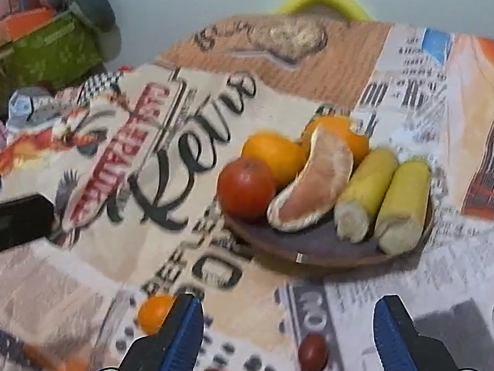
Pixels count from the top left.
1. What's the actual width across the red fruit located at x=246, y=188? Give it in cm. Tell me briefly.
The width across the red fruit located at x=246, y=188 works out to 4.6 cm.
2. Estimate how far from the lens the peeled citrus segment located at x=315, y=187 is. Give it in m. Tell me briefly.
Measured from the camera, the peeled citrus segment located at x=315, y=187 is 0.316 m away.
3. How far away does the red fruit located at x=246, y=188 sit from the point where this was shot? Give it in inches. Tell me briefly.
The red fruit located at x=246, y=188 is at a depth of 11.6 in.
